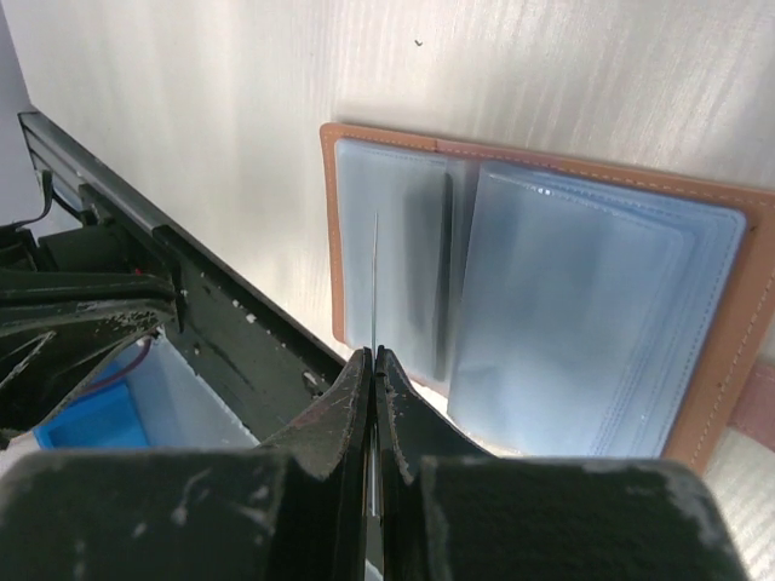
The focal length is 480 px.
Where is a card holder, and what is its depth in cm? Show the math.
Position in the image: (569, 344)
Endpoints: (462, 297), (696, 345)
Apparent size = sqrt((696 - 462)^2 + (345 - 297)^2) = 239 px
Actual size: about 7.0 cm
Distance from the camera = focal length * actual size / apparent size = 480 * 7.0 / 239 = 14.1 cm
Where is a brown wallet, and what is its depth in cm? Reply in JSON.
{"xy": [741, 321], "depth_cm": 11.2}
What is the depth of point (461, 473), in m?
0.033
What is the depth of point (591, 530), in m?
0.031
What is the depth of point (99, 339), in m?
0.167
